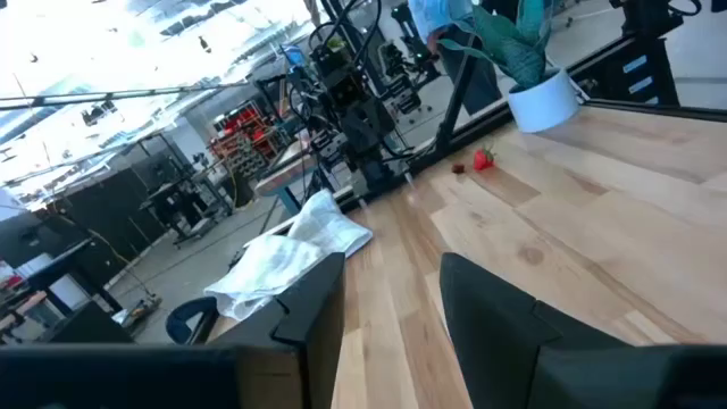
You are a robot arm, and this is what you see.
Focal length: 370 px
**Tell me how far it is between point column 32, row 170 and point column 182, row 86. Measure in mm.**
Around 1790 mm.

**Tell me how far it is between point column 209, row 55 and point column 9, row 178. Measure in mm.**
Around 2407 mm.

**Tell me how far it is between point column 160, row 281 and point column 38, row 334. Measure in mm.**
Around 1191 mm.

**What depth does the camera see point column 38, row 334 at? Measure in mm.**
2973 mm from the camera.

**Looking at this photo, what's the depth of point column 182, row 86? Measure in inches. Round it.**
Around 167 in.

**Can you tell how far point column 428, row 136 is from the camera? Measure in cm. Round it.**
Around 76 cm.

